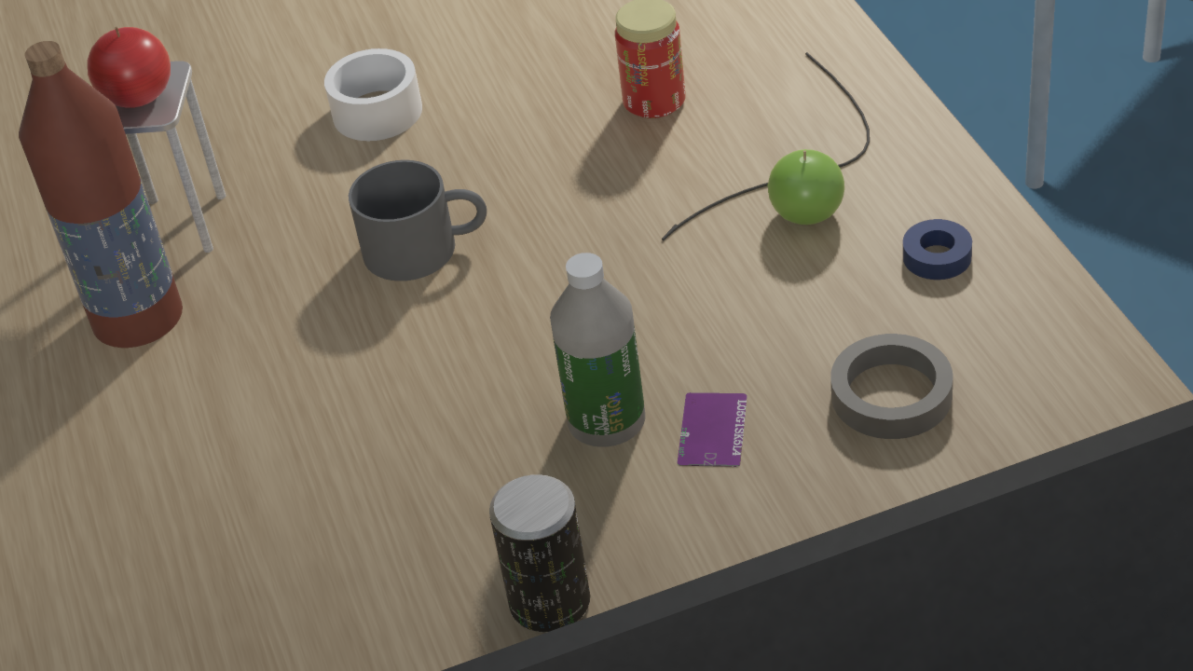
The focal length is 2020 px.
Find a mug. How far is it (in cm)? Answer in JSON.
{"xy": [415, 234], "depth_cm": 189.7}
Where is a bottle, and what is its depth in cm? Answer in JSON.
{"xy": [97, 204], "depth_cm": 178.7}
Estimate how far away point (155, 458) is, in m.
1.796
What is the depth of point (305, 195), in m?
2.043
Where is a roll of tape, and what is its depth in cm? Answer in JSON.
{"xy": [939, 261], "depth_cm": 184.7}
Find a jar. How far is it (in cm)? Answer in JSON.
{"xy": [650, 58], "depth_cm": 201.4}
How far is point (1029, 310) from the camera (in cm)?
181.6
